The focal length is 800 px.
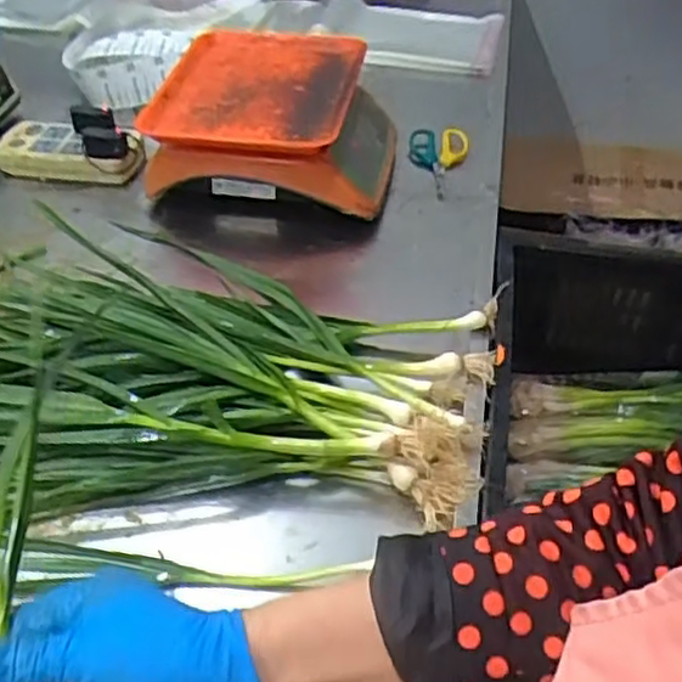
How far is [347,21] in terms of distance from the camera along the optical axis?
4.693ft

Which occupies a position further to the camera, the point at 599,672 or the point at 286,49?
the point at 286,49

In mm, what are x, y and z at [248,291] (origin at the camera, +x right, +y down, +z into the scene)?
(-101, -54, 879)

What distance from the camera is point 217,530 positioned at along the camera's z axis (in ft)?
2.250

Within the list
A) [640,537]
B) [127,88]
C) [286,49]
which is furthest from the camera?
[127,88]

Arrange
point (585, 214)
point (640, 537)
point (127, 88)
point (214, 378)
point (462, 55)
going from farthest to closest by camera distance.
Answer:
point (585, 214) > point (462, 55) > point (127, 88) > point (214, 378) > point (640, 537)

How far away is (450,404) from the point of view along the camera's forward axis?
0.747 m

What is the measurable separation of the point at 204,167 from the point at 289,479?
1.412 feet

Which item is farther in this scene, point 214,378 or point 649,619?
point 214,378

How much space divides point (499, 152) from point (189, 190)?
1.536ft

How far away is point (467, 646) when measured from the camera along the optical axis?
352 millimetres

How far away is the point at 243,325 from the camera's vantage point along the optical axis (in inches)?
31.18

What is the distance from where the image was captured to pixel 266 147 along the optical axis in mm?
911

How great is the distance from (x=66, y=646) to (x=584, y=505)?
244 mm

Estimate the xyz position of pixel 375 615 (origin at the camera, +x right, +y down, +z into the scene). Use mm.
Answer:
(15, 124, 355)

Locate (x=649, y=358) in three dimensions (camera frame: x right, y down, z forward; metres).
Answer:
(0.377, 0.022, 0.996)

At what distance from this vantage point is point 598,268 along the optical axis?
2.978 ft

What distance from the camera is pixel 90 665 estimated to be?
336 millimetres

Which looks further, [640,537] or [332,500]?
[332,500]

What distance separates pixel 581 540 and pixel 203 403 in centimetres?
40.0

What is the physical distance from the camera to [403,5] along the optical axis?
143.7 cm

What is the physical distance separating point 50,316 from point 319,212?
1.119 ft

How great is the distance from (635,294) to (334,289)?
0.348 meters
